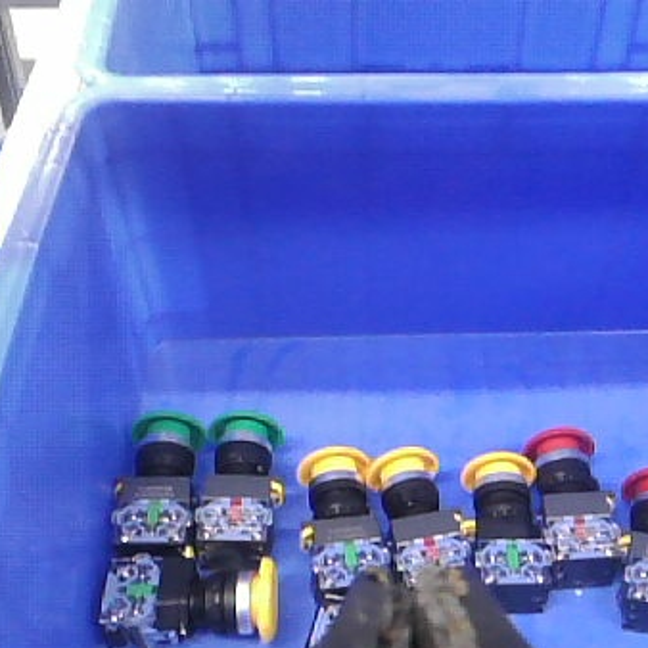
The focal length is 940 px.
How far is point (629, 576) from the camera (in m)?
0.437
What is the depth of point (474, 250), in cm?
52.6
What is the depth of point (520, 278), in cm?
54.5
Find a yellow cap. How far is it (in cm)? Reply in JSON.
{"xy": [499, 461], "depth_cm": 47.7}
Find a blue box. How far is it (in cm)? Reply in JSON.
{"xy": [137, 37], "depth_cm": 54.4}
